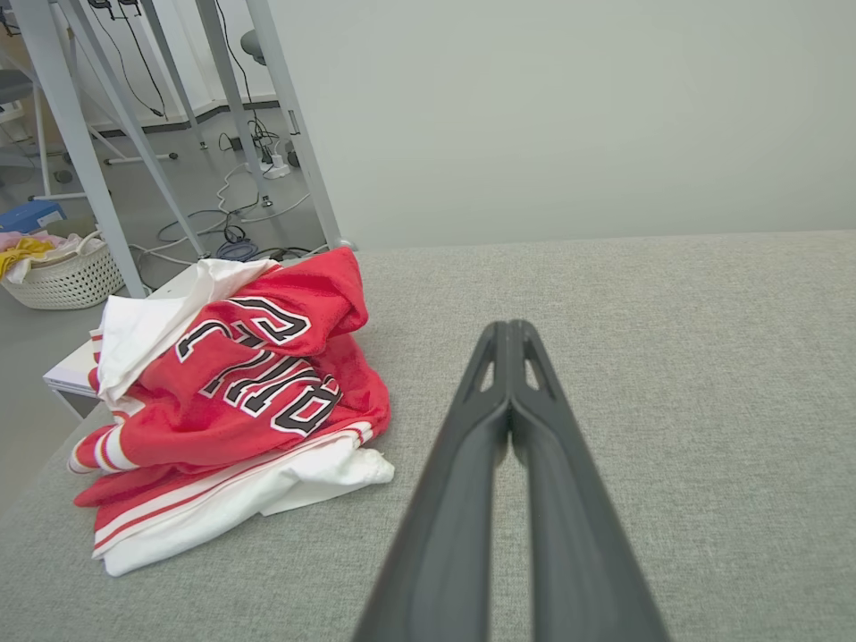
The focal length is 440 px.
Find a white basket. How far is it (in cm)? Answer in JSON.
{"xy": [72, 282], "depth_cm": 102.3}
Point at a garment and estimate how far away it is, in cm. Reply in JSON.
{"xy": [239, 385], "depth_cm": 24.0}
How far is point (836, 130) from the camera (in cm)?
57.7
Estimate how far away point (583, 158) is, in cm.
63.2
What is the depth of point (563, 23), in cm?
52.8
